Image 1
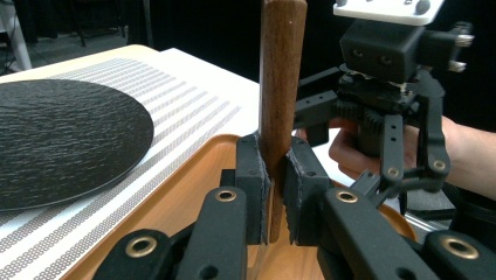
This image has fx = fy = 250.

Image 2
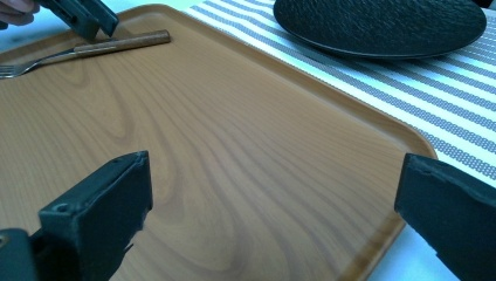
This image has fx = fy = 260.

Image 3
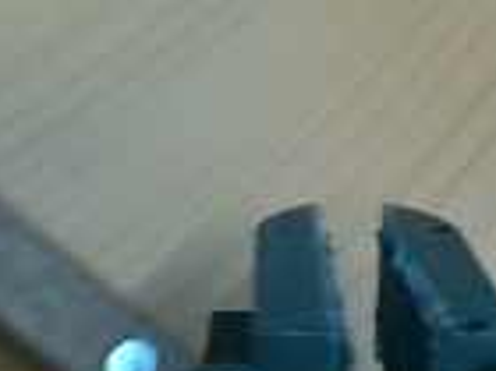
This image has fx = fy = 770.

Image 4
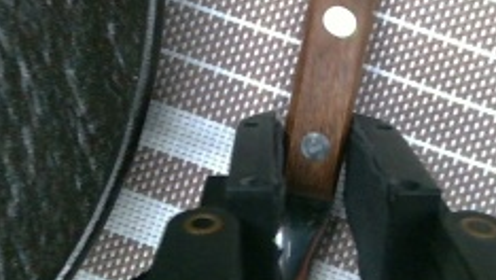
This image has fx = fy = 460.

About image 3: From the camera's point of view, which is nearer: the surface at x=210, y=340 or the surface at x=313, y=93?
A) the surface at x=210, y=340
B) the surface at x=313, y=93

A

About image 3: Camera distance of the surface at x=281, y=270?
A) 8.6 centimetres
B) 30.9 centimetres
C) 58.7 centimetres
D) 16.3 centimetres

A

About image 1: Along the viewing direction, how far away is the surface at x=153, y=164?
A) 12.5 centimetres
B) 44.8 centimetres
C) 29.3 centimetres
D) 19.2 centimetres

C

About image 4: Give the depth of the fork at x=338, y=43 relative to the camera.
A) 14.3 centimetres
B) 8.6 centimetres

B

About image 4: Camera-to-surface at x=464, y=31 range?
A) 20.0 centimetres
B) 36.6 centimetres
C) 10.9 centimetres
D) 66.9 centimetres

C

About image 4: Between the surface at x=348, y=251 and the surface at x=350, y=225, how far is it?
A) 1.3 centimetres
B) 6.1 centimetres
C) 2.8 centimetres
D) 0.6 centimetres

C

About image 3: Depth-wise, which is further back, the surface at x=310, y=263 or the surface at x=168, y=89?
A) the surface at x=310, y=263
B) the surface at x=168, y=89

B

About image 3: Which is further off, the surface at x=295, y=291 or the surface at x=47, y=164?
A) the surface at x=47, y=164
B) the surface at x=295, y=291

A

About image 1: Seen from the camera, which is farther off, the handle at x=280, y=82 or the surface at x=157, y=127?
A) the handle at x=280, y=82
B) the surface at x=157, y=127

B

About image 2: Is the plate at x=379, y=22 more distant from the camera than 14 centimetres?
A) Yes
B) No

A

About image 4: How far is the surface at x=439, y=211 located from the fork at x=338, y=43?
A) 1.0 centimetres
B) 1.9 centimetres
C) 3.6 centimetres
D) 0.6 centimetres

C

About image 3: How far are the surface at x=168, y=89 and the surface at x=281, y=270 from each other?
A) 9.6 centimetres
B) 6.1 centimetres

B

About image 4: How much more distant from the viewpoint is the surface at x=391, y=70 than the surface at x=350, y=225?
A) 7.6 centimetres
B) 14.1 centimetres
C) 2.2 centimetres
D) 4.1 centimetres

C

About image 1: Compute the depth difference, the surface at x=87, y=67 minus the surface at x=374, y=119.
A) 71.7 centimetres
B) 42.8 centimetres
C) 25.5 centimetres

C

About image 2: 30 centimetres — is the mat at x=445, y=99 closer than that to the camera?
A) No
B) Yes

B

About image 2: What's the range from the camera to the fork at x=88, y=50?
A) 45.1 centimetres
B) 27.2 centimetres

B

